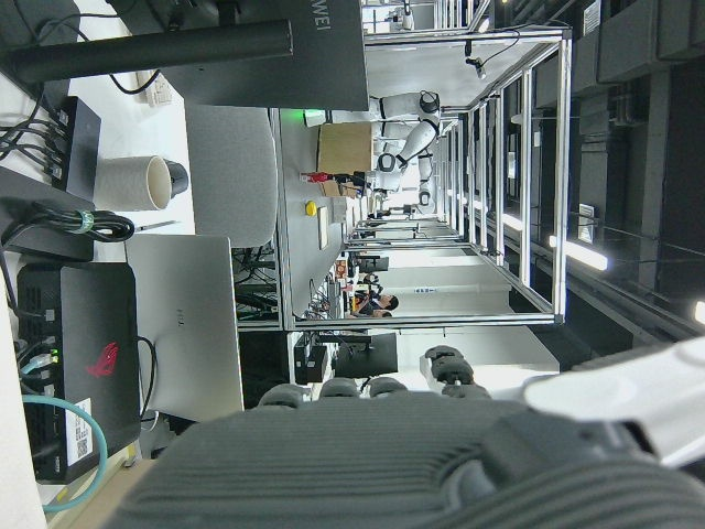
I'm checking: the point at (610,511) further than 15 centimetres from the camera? Nope
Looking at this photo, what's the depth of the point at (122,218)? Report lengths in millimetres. 710
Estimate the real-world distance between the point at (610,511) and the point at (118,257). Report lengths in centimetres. 86.9
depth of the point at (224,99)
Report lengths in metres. 0.868
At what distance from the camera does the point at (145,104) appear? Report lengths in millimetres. 921
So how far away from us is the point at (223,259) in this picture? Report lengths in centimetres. 82.9
